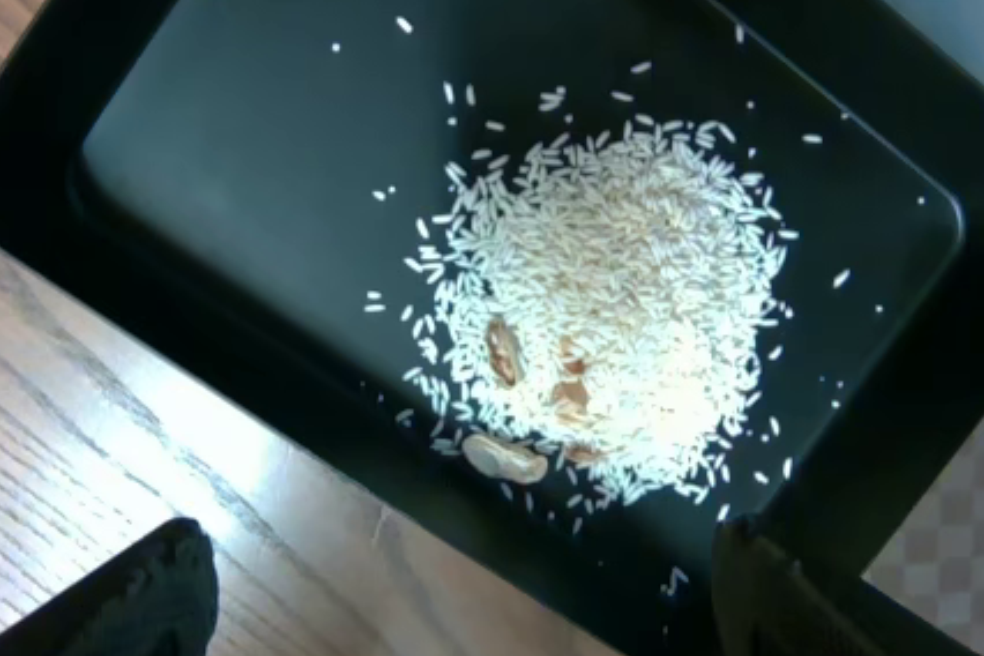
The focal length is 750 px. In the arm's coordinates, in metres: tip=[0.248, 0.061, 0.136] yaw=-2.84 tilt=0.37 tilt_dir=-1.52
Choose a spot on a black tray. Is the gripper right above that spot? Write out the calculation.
Black tray: at (183, 146)
Where the gripper would land: (411, 350)
Gap right in the image ≈ -0.069 m
Gap up in the image ≈ 0.062 m
Image right, in the arm's axes = (cos(yaw), sin(yaw)) = (cos(-2.84), sin(-2.84)) = (-0.955, -0.297)
Image up, in the arm's axes = (-sin(yaw), cos(yaw)) = (0.297, -0.955)
Move = gap right · image right + gap up · image up = -0.069 · (-0.955, -0.297) + 0.062 · (0.297, -0.955) = (0.084, -0.039) m
New position = tip + move = (0.248, 0.061) + (0.084, -0.039) = (0.332, 0.022) m
Distance to move = √(0.084² + (-0.039)²) = 0.093 m
Lined up (within 0.02 m)? 0.093 ≥ 0.02, so no
